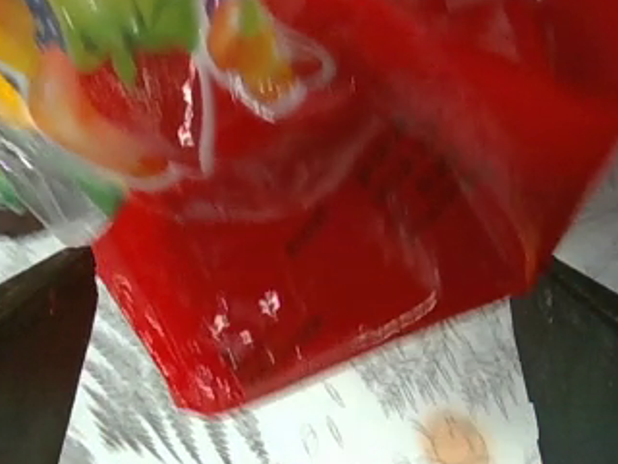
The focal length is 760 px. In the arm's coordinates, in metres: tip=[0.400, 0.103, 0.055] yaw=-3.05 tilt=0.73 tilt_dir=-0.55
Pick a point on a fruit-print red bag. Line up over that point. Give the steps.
Fruit-print red bag: pixel (201, 6)
Where the gripper would land: (300, 266)
Error right in the picture ≈ -0.008 m
Error up in the picture ≈ 0.053 m
Picture right, in the arm's axes = (cos(yaw), sin(yaw)) = (cos(-3.05), sin(-3.05)) = (-0.996, -0.091)
Picture up, in the arm's axes = (-sin(yaw), cos(yaw)) = (0.091, -0.996)
Move = error right × picture right + error up × picture up = -0.008 × (-0.996, -0.091) + 0.053 × (0.091, -0.996) = (0.013, -0.052) m
New position = tip + move = (0.400, 0.103) + (0.013, -0.052) = (0.413, 0.051) m
Distance to move = √(0.013² + (-0.052)²) = 0.054 m
Lined up before moving (within 0.02 m)? 0.054 ≥ 0.02, so no
